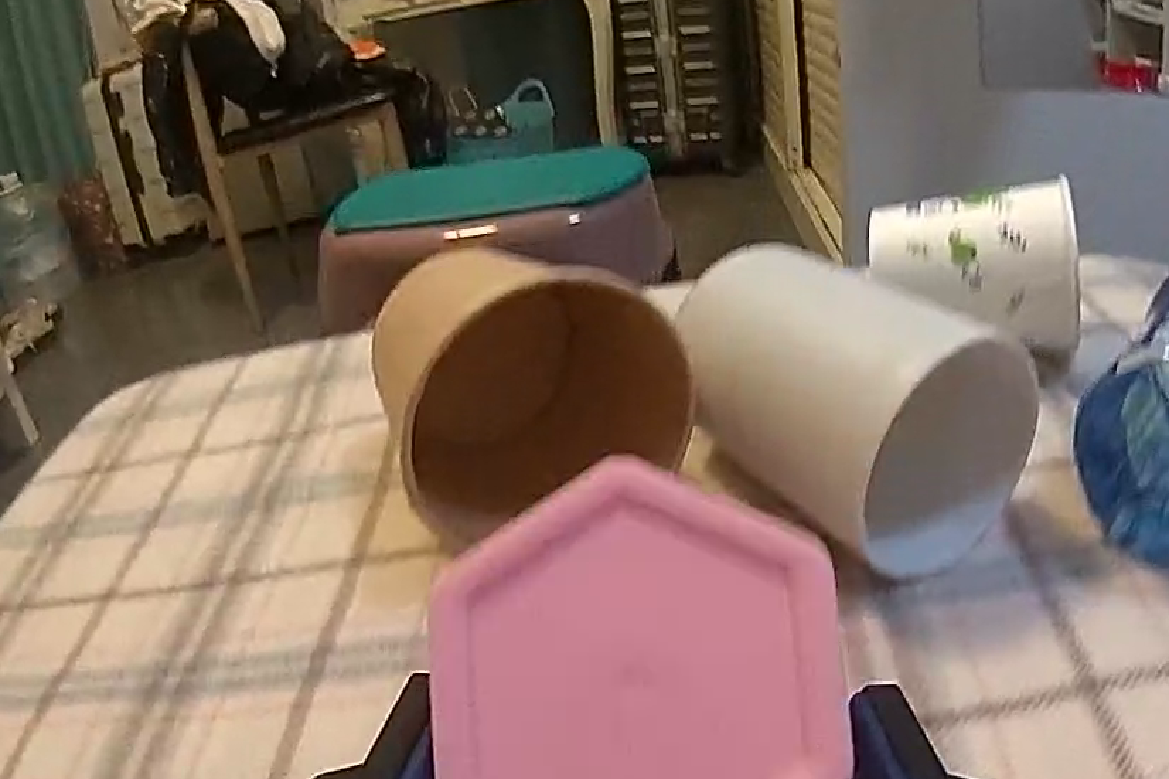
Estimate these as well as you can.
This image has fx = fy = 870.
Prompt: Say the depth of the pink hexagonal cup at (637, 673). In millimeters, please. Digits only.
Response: 101

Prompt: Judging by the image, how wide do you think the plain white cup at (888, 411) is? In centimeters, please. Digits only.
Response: 6.6

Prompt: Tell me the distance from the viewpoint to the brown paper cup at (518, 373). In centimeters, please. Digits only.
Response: 31.1

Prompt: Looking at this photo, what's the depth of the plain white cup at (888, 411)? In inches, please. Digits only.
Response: 7.9

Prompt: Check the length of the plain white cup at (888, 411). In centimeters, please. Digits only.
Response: 11.4

